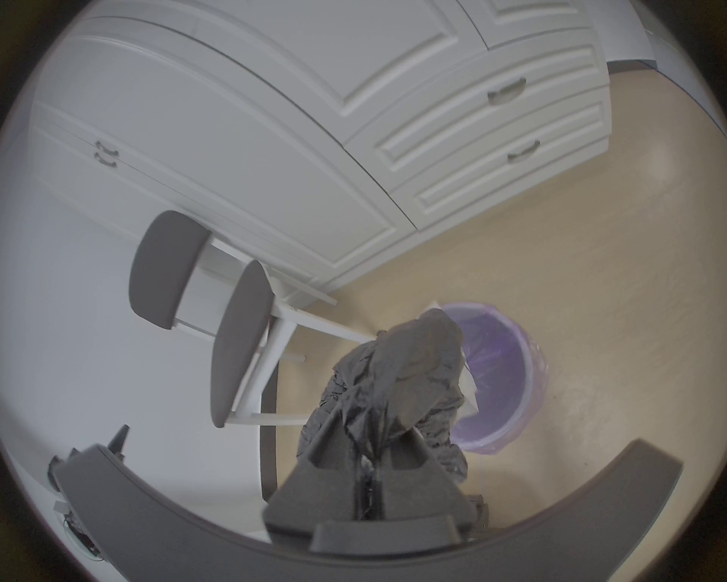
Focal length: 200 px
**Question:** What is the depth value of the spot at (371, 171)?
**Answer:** ~44.9 cm.

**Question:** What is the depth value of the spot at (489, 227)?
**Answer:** ~54.4 cm.

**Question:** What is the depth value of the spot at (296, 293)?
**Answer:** ~90.0 cm.

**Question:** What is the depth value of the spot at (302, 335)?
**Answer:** ~100.4 cm.

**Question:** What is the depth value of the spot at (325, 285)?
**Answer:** ~89.3 cm.

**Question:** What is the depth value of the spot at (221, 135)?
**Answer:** ~31.2 cm.

